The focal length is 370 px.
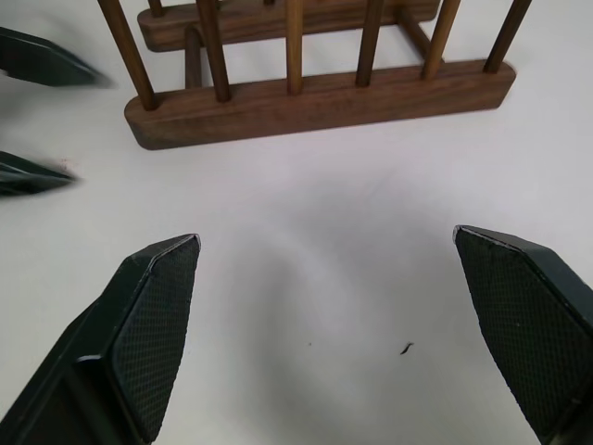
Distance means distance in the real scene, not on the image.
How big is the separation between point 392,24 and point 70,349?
11.24 inches

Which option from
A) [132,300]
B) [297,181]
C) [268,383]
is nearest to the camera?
[132,300]

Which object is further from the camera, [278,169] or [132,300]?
[278,169]

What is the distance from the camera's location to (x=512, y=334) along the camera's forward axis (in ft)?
0.25

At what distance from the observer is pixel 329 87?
19.3 centimetres

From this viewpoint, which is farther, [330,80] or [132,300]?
[330,80]

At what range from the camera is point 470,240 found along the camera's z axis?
9.3 cm

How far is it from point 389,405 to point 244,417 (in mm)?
49

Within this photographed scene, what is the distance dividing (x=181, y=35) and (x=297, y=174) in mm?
142

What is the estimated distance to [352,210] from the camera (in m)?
0.17

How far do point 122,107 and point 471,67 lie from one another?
0.20 meters

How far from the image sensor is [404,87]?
194mm

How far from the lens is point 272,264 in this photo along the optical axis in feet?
0.52

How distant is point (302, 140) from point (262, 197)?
0.143 ft

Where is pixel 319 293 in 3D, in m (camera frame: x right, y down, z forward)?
(0.011, 0.029, 0.150)

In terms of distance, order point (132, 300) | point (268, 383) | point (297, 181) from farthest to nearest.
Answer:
point (297, 181)
point (268, 383)
point (132, 300)

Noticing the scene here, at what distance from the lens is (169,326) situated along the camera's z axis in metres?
0.08

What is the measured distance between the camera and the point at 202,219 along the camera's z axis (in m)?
0.17

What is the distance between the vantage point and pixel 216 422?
0.12 meters

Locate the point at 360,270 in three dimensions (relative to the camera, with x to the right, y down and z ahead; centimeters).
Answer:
(2.9, 2.1, 15.5)

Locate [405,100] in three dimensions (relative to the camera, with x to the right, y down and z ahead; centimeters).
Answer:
(6.1, -6.5, 19.7)

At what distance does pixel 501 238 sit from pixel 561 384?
3.3 cm

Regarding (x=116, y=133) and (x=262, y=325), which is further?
(x=116, y=133)
